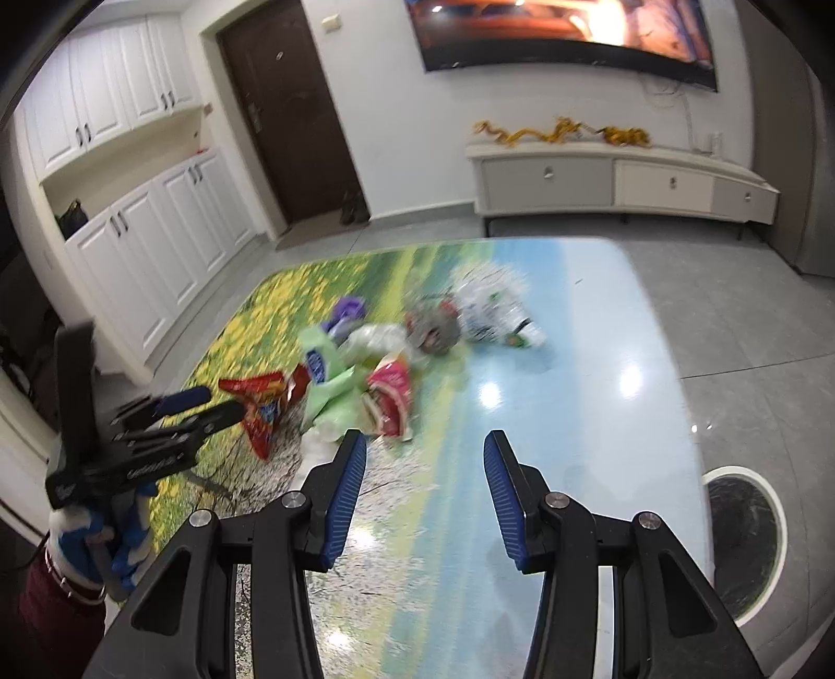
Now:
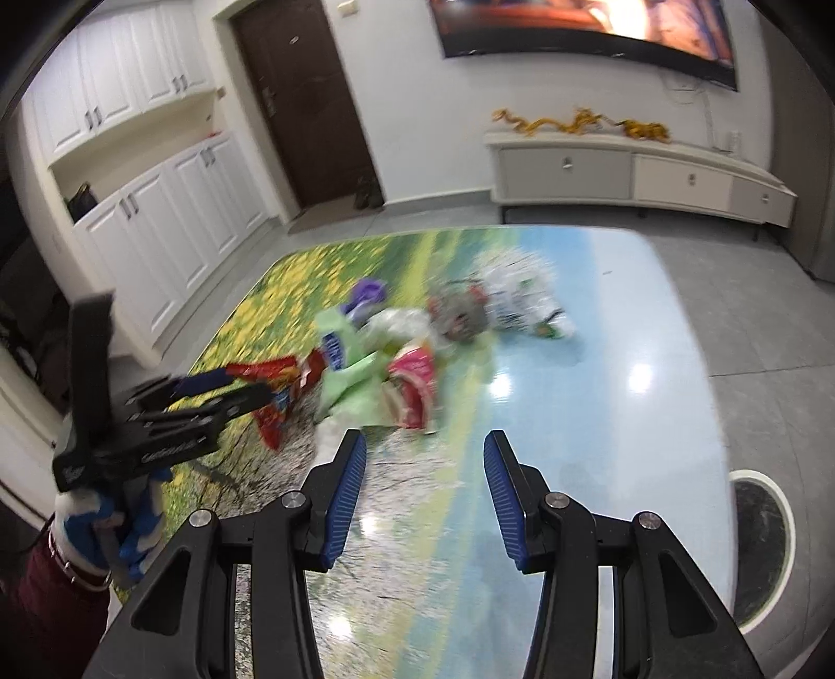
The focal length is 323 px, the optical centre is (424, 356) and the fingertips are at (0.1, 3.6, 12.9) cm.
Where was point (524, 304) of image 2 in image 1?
[495, 316]
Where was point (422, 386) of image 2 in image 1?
[399, 396]
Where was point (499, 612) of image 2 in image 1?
[472, 605]
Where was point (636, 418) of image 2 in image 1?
[609, 422]
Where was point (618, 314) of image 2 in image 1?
[588, 322]
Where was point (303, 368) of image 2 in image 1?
[289, 382]
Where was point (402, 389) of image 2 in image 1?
[379, 401]
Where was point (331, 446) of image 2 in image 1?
[317, 453]
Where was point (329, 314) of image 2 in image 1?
[312, 331]
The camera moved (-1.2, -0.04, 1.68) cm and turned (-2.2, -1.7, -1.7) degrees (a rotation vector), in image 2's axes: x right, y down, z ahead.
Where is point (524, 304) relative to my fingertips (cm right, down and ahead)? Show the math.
Same point in image 1: (495, 316)
Lens distortion: too large to triangulate
Estimated depth: about 25.2 cm
Right of the camera: about 8.2 cm
Down from the camera: about -4.2 cm
From the fingertips = (right, down, depth) - fingertips = (8.2, -4.2, 25.2) - (0.1, 3.6, 12.9) = (8.1, -7.8, 12.3) cm
Between the fingers? no
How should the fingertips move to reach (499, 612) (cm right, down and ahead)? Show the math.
Same point in image 1: (472, 605)
Lens distortion: too large to triangulate
Estimated depth: about 13.3 cm
Right of the camera: about 4.1 cm
Down from the camera: about 14.2 cm
From the fingertips = (right, down, depth) - fingertips = (4.1, 14.2, 13.3) - (0.1, 3.6, 12.9) = (4.0, 10.6, 0.4) cm
Between the fingers? no
